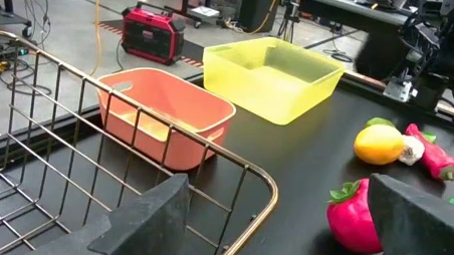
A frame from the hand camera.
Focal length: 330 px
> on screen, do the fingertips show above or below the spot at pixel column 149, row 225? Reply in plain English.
In the shot, the fingertips are above the spot at pixel column 149, row 225.
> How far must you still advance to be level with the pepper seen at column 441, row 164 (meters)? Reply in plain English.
Something like 0.320 meters.
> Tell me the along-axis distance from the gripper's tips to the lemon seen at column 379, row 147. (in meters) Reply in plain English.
0.312 meters from the fingertips.
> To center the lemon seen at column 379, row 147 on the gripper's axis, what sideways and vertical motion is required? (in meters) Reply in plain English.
Shift 0.163 meters right and 0.117 meters down.
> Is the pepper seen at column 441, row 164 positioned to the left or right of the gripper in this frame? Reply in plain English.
right
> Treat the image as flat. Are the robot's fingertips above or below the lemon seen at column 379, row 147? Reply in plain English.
In the image, the robot's fingertips are below the lemon seen at column 379, row 147.
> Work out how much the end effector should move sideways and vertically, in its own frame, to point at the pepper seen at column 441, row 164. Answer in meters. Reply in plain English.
It's 0.259 meters right and 0.146 meters down.
